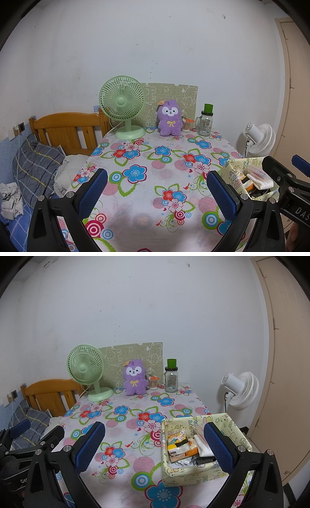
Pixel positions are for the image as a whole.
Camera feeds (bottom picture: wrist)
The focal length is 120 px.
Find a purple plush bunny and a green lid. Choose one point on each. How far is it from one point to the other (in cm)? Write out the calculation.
Purple plush bunny: pixel (134, 377), depth ≈ 66.9 cm
Green lid: pixel (171, 363), depth ≈ 63.4 cm
Difference in the image plane ≈ 22.0 cm
Depth difference = 66.9 - 63.4 = 3.5 cm
Total distance = √(difference in the image plane² + depth difference²) = √(22.0² + 3.5²) = 22.3 cm
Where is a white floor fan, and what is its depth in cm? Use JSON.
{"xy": [241, 390], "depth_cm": 64.9}
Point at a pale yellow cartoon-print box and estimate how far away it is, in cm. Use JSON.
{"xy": [195, 471], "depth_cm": 16.1}
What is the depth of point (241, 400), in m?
0.613
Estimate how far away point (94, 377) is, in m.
0.560
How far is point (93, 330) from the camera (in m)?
0.648
